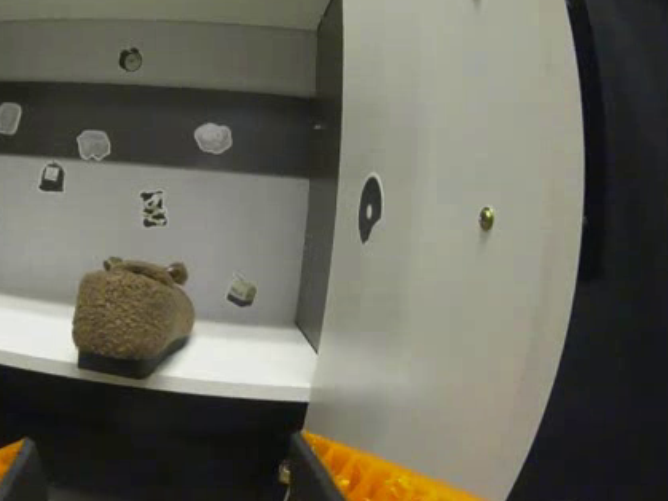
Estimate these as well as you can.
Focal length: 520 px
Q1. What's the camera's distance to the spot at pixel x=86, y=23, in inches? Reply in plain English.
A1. The spot at pixel x=86, y=23 lies at roughly 23.7 inches from the camera.

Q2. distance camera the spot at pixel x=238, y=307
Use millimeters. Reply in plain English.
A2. The spot at pixel x=238, y=307 lies at roughly 693 millimeters from the camera.

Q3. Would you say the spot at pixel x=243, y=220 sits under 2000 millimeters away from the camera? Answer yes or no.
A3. Yes.

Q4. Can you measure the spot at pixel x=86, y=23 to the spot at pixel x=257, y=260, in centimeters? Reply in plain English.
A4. The straight-line distance between the spot at pixel x=86, y=23 and the spot at pixel x=257, y=260 is 46.6 centimeters.

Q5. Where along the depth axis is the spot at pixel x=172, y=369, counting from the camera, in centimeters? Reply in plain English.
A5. The spot at pixel x=172, y=369 sits 39.6 centimeters from the camera.

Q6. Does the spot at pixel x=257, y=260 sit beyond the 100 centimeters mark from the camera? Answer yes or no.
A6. No.

